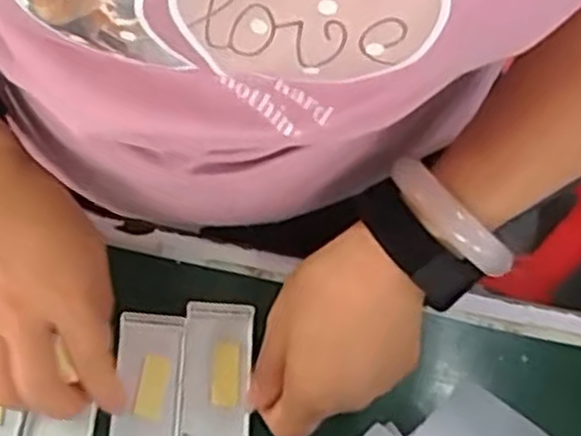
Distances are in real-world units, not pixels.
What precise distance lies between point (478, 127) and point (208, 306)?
0.184m

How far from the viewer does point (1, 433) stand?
42.7 cm

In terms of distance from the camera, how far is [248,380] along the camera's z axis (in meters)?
0.458

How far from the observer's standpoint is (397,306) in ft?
1.279

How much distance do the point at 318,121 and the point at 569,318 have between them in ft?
0.927

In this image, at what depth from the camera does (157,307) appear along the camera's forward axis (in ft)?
1.518

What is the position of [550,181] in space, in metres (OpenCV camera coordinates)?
(0.116, -0.017, 0.384)

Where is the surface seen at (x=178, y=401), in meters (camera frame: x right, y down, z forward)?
(-0.065, 0.105, 0.449)

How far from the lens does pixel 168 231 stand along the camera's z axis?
48.8cm

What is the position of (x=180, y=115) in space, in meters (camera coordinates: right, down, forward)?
(-0.043, -0.040, 0.301)

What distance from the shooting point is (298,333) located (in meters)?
0.398

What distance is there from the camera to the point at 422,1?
0.752ft

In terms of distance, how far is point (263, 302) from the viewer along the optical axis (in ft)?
1.535

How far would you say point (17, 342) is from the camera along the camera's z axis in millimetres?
363
